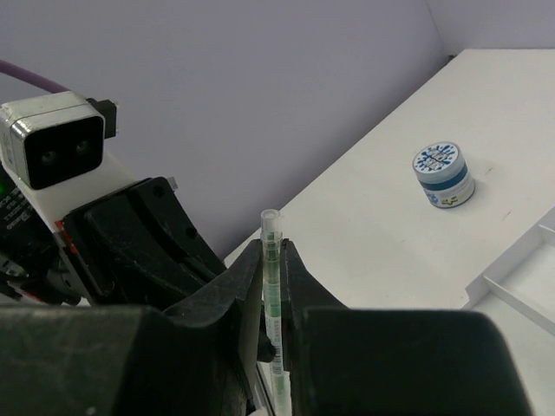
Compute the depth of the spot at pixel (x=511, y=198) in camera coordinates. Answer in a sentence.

From where the picture was taken, the spot at pixel (x=511, y=198) is about 17.0 inches away.

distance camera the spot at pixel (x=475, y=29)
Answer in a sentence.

The camera is separated from the spot at pixel (x=475, y=29) by 26.3 inches.

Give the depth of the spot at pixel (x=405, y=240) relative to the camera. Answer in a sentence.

The spot at pixel (x=405, y=240) lies at roughly 19.1 inches from the camera.

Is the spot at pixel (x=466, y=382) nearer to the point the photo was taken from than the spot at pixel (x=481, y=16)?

yep

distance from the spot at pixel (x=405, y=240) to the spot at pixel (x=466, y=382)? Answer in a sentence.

As the crow flies, the spot at pixel (x=405, y=240) to the spot at pixel (x=466, y=382) is 19.0 inches.

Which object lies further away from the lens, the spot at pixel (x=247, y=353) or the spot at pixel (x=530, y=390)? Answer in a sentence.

Between the spot at pixel (x=247, y=353) and the spot at pixel (x=530, y=390), the greater distance from the camera belongs to the spot at pixel (x=530, y=390).

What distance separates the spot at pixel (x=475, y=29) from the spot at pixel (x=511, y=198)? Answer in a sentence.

A straight line from the spot at pixel (x=475, y=29) to the spot at pixel (x=511, y=198) would be 16.7 inches long.

